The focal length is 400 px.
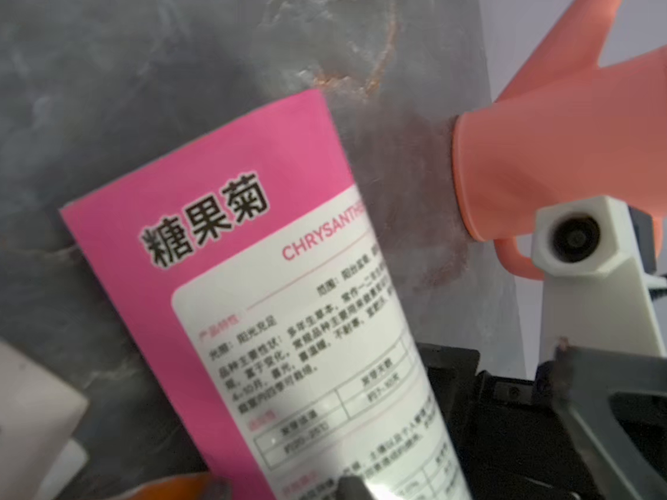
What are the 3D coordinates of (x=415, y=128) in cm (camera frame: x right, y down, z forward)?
(4.6, -6.7, 25.1)

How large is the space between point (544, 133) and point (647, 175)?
0.058 metres

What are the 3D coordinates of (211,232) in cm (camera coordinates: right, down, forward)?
(-2.6, -0.3, 8.2)

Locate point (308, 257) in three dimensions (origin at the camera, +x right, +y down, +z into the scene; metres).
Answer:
(-0.006, 0.002, 0.089)

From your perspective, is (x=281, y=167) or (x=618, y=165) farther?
(x=618, y=165)

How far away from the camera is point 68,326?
77 millimetres

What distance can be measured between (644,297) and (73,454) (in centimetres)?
18.0

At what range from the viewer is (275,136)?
0.086 metres

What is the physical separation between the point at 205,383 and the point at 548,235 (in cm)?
15.1

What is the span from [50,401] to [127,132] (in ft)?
0.199

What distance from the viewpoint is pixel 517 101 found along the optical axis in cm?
29.3

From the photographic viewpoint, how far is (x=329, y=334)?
92mm

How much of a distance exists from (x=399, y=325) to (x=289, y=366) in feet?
0.102

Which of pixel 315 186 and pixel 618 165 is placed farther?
pixel 618 165

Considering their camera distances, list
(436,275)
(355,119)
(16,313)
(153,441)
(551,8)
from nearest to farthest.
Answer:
(16,313)
(153,441)
(355,119)
(436,275)
(551,8)

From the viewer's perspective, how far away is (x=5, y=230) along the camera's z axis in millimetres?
69

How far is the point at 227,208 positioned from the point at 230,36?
73 mm

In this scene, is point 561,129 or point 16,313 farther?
point 561,129

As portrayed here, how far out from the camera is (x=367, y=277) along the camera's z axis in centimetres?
9.7

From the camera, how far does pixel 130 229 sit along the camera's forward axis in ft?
0.254

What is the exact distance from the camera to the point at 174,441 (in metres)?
0.094

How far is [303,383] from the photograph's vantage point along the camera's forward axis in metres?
0.090

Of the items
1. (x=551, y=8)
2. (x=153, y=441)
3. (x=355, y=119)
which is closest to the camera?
(x=153, y=441)
